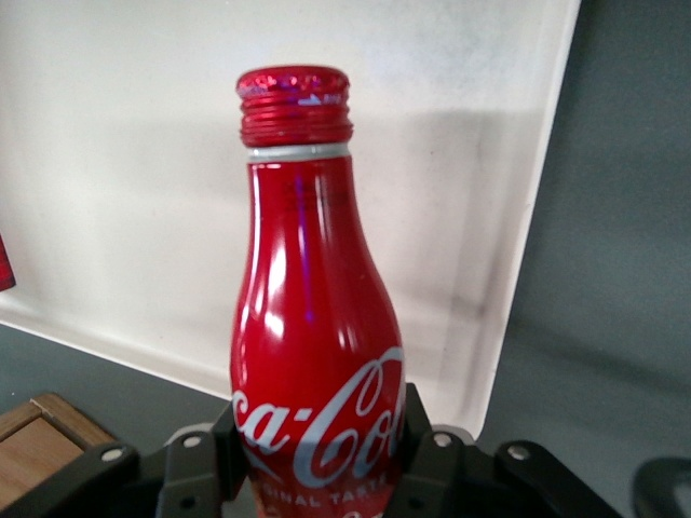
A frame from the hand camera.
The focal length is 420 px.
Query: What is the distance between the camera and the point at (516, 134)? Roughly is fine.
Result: 157 mm
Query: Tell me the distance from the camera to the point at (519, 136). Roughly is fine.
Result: 157 mm
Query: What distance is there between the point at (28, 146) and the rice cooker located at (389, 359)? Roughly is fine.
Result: I'd need a view that shows the rice cooker, and this one doesn't.
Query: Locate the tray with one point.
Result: (130, 194)
